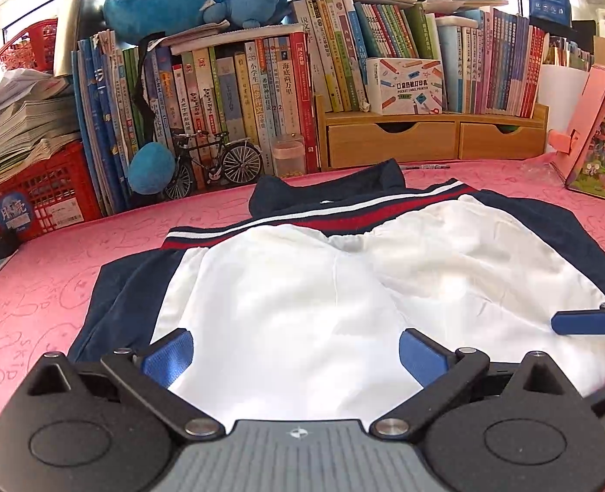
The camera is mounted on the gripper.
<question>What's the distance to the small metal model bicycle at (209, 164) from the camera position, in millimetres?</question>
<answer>approx. 491 mm</answer>
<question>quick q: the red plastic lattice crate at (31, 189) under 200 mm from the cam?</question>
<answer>no</answer>
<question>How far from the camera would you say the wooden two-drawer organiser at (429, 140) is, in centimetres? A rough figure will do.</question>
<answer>approx. 50 cm</answer>
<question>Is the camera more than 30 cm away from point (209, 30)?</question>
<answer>yes</answer>
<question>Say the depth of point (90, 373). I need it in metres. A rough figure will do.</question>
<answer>approx. 0.07 m</answer>
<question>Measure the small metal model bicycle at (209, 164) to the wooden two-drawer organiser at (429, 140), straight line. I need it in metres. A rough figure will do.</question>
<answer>approx. 0.37 m</answer>
